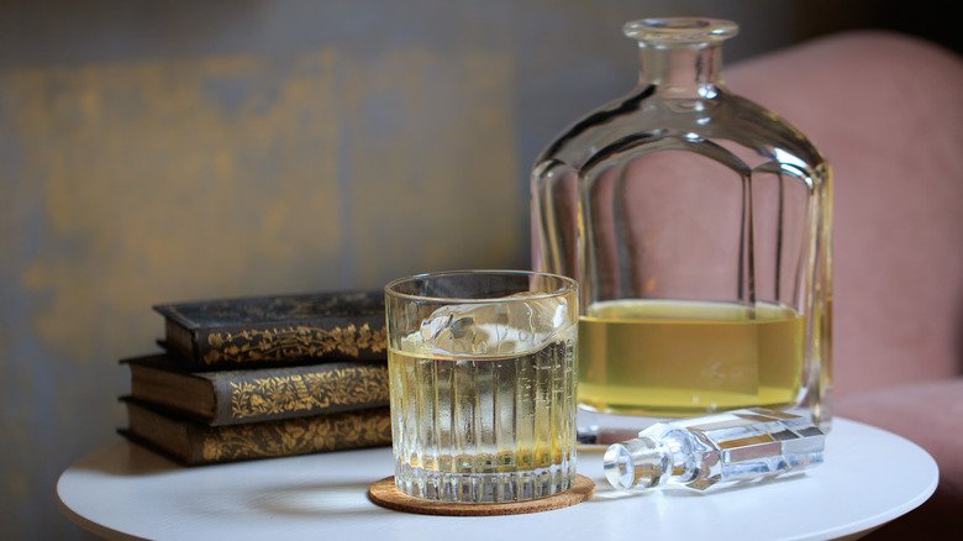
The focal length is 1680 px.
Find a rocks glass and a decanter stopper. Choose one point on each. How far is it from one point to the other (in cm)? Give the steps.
Rocks glass: pixel (482, 384), depth ≈ 71.4 cm
Decanter stopper: pixel (715, 450), depth ≈ 74.3 cm
Gap across the image ≈ 10.8 cm
Depth gap = 74.3 − 71.4 = 2.9 cm
Distance = √(gap across the image² + depth gap²) = √(10.8² + 2.9²) = 11.2 cm
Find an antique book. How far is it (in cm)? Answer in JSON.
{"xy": [254, 434], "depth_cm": 81.6}
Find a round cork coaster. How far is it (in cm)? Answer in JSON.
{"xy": [445, 508], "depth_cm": 71.3}
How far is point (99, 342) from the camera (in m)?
1.123
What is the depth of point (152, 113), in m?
1.123
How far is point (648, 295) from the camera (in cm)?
86.3
